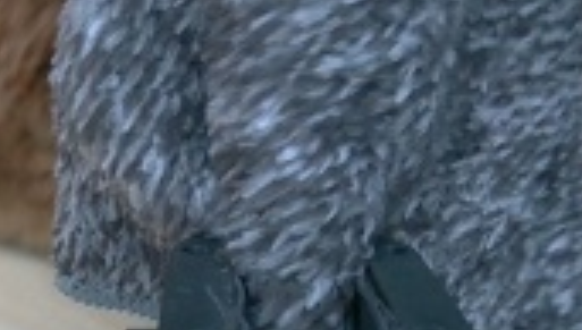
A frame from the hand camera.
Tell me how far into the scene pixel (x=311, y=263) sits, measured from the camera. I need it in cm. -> 8.8 centimeters.
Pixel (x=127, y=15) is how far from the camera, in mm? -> 90 millimeters.
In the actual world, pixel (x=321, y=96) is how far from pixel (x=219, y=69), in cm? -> 1.3 centimeters.
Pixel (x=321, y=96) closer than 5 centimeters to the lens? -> No.
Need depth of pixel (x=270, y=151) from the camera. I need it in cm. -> 8.8 centimeters.
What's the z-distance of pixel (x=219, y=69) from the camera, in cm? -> 8.9 centimeters.
